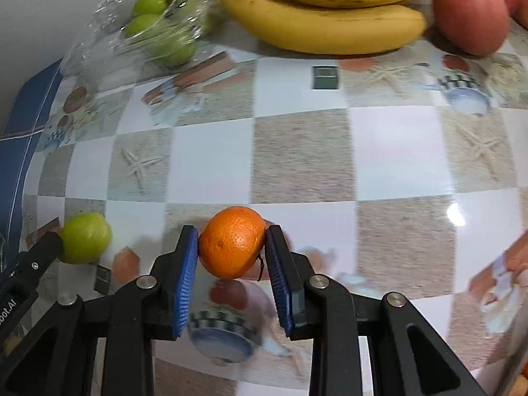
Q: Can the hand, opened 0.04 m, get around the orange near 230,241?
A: Yes.
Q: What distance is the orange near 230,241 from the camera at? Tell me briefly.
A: About 0.106 m.
